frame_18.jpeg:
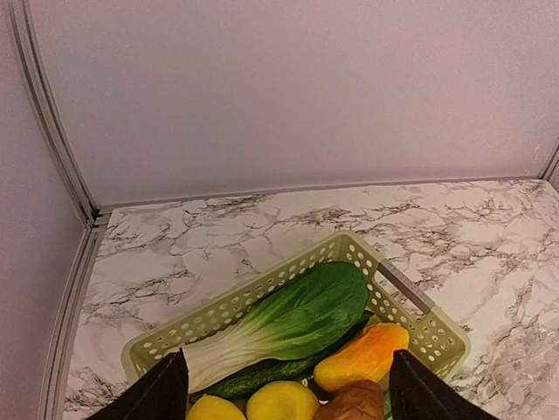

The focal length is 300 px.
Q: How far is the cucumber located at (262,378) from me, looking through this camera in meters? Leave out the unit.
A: 0.275
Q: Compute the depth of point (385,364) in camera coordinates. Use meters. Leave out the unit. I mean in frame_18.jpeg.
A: 0.267
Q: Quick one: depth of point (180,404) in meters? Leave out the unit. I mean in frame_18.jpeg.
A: 0.084
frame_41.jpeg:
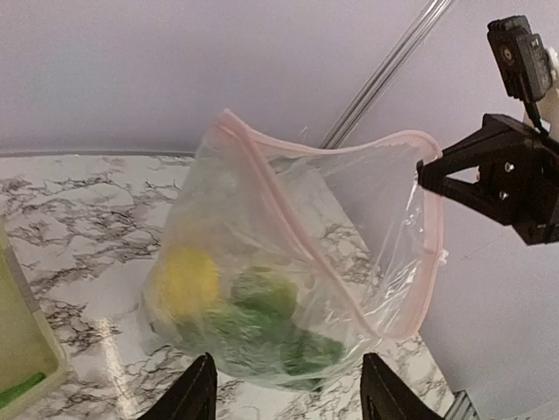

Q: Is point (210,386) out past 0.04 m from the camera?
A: Yep.
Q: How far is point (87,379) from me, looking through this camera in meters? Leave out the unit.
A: 0.247
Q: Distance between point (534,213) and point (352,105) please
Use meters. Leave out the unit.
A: 0.627
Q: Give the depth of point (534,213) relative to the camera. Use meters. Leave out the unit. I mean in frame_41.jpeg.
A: 0.150
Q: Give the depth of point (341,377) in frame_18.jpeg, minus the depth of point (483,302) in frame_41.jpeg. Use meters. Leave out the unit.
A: -0.250
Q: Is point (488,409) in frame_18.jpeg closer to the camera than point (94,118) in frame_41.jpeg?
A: Yep.
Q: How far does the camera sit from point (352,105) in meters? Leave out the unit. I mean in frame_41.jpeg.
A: 0.711
